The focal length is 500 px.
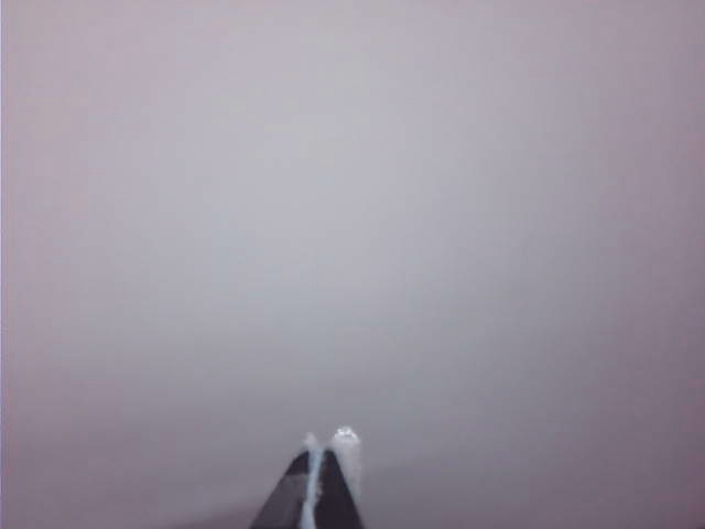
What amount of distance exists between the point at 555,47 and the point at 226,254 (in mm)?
581

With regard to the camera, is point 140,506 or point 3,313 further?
point 140,506

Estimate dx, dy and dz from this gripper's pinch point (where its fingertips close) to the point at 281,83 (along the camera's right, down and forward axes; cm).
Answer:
(-9.9, -28.7, 60.3)

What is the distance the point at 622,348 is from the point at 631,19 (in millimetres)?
555

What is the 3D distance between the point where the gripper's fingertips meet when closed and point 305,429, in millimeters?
792

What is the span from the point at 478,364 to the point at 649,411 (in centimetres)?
38.2

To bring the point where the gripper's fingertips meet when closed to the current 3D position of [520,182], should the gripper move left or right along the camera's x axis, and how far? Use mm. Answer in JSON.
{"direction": "right", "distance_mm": 266}

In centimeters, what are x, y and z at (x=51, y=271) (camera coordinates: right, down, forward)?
(-42.9, 1.2, 70.2)

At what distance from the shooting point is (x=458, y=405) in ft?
2.920

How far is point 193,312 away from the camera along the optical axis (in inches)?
29.66

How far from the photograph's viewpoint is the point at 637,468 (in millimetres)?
1007

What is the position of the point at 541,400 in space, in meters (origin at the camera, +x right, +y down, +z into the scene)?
(0.334, 0.251, 0.919)

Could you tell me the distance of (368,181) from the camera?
75.3 cm

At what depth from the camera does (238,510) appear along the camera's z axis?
86.5 cm

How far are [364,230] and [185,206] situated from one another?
0.263m

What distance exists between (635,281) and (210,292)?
0.722 metres

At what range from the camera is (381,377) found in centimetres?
84.5

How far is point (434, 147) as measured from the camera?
2.493 ft

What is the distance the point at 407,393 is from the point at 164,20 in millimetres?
670

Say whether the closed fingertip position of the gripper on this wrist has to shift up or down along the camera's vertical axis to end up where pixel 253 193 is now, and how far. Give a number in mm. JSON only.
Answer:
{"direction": "up", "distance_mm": 138}

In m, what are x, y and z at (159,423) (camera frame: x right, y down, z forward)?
(-0.314, 0.253, 0.792)

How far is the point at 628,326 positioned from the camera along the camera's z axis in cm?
91.1

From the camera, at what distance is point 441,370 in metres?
0.864

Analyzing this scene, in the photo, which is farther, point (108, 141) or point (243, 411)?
point (243, 411)

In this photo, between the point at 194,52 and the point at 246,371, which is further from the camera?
the point at 246,371
